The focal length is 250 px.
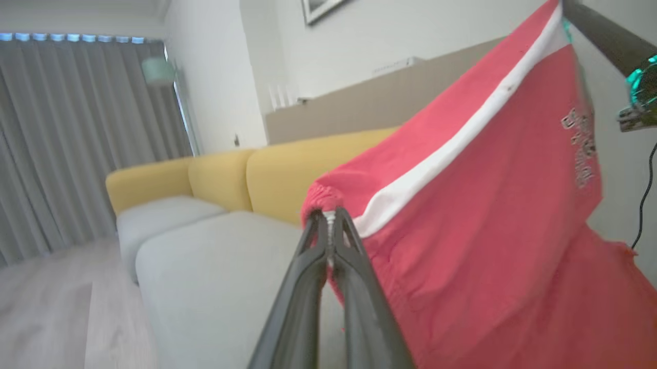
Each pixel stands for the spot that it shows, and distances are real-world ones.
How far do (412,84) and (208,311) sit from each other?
0.949 metres

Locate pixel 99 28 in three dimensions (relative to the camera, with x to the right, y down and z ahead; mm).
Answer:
(-2372, -1738, 2446)

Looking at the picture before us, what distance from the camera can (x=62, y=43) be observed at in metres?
2.296

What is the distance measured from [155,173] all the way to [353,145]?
2117mm

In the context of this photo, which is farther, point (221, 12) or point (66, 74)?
point (66, 74)

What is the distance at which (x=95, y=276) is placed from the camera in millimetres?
1637

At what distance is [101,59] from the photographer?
98.85 inches

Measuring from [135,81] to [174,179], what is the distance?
4.717 ft

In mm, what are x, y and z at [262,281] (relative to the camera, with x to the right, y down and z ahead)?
(-166, 215, 624)

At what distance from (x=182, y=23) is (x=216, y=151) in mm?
1242

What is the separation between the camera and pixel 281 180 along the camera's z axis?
1159 mm

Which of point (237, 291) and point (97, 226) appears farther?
point (97, 226)

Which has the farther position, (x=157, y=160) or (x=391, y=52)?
(x=157, y=160)

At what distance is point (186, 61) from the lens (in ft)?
8.188

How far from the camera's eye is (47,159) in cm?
228.4

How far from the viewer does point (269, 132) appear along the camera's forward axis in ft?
5.639

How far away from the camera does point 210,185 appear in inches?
74.14

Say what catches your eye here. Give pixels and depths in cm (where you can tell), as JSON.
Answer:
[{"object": "red shorts", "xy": [488, 231]}, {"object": "yellow backrest", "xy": [287, 173], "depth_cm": 110.7}]
